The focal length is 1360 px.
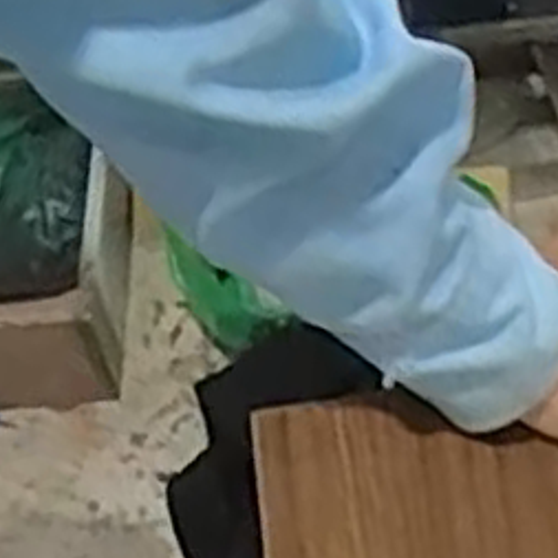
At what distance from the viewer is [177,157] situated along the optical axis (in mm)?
407

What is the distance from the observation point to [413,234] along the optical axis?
0.428 metres

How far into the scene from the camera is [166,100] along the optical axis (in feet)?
1.256

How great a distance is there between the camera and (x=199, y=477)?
144.2 centimetres

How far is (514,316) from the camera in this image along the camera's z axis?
0.453 m

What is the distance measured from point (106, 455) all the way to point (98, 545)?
0.359 ft

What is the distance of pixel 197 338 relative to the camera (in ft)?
5.201

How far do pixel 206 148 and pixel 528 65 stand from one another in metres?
1.464

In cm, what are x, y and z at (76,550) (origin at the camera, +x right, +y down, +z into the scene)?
(-20.8, 27.8, 145.4)

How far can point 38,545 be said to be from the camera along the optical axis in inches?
57.75

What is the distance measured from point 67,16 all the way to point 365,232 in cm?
11.2

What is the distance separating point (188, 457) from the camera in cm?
149.6

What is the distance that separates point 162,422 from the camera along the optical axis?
152.9cm

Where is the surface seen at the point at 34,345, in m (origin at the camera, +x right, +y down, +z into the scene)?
(-0.251, 0.067, 1.438)

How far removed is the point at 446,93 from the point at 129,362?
3.922ft

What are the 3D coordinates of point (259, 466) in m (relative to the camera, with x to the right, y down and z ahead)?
(-0.007, 0.068, 0.505)

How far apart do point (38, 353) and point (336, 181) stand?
1.069 meters

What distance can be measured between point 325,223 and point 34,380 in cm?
107.7
